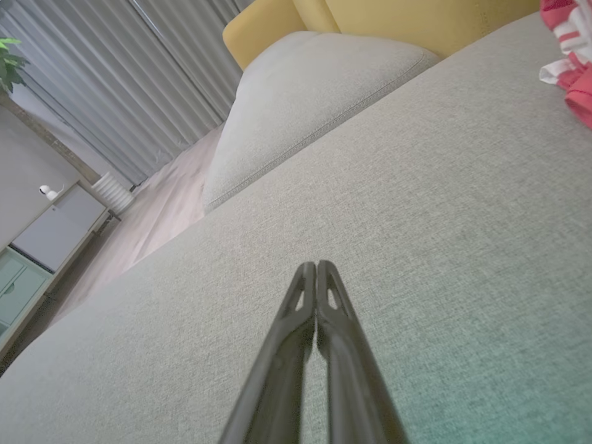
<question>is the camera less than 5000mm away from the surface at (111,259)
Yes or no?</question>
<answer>Yes.</answer>
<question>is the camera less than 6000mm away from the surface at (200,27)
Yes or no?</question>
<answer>Yes.</answer>
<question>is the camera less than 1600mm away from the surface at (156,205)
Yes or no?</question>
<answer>No.</answer>
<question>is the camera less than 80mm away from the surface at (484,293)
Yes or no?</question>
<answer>No.</answer>
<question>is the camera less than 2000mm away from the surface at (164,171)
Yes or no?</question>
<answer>No.</answer>
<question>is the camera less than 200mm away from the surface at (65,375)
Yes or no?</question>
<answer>No.</answer>
